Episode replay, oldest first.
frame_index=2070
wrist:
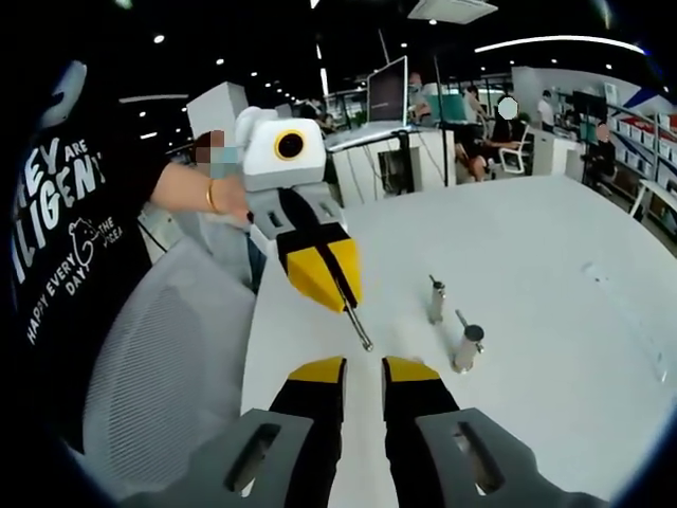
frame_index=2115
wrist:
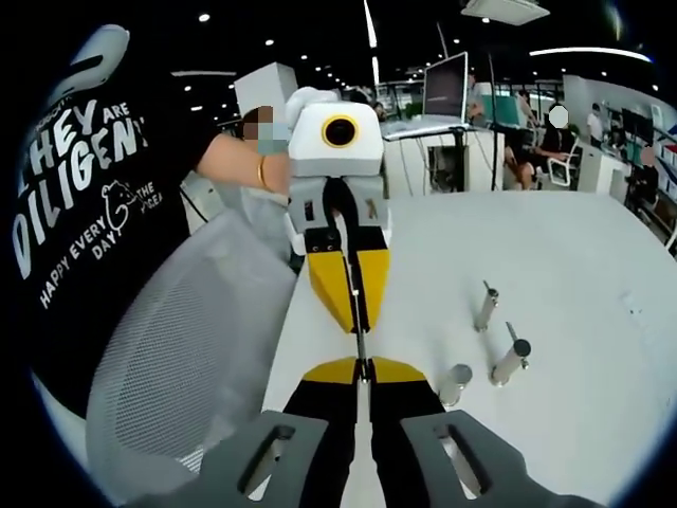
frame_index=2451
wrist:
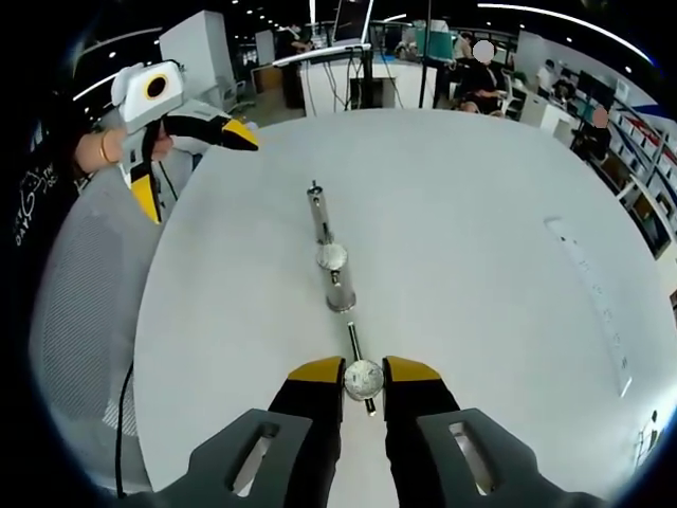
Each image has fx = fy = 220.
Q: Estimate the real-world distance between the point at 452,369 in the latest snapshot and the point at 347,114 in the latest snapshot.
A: Approximately 0.535 m
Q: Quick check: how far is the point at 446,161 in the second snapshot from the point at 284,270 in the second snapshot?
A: Approximately 2.513 m
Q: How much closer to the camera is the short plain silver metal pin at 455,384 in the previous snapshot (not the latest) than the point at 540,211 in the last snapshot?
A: 0.113 m
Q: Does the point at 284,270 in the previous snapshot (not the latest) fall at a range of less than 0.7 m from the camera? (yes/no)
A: Yes
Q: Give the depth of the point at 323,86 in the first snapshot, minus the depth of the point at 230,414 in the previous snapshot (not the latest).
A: 3.481 m
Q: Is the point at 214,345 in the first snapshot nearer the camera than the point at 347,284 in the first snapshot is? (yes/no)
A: No
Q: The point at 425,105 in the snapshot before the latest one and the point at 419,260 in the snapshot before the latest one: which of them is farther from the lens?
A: The point at 425,105 in the snapshot before the latest one
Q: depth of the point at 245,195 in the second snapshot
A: Approximately 0.824 m
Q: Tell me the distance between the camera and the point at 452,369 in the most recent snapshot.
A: Approximately 0.149 m
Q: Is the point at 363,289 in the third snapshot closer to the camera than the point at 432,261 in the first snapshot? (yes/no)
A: Yes
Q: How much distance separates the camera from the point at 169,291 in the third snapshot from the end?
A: Approximately 0.235 m
